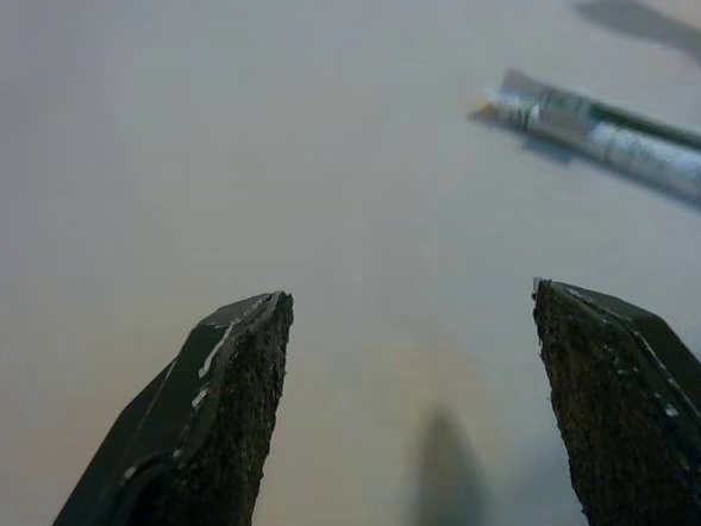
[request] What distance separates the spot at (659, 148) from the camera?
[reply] About 19.8 centimeters.
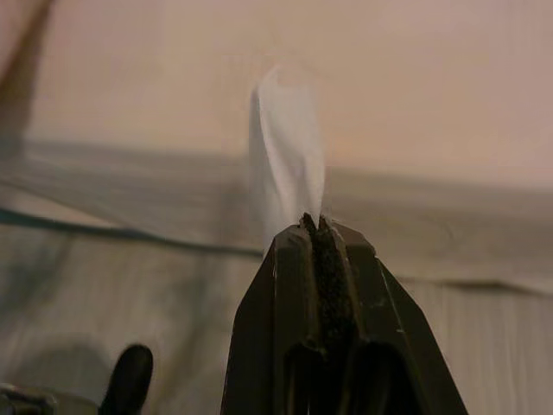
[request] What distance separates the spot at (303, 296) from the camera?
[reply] About 6.6 centimeters.
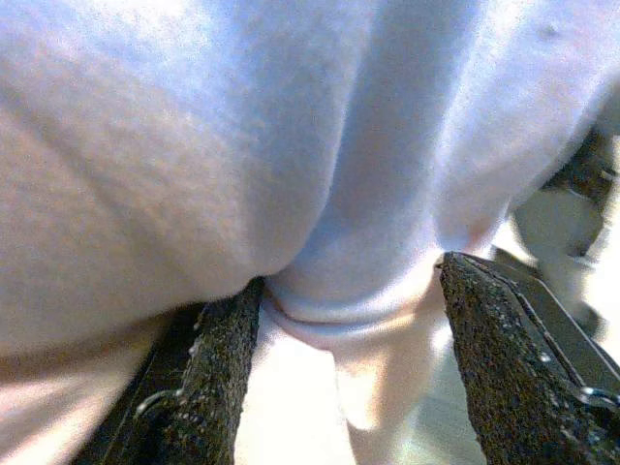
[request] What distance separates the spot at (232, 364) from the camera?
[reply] About 7.8 centimeters.
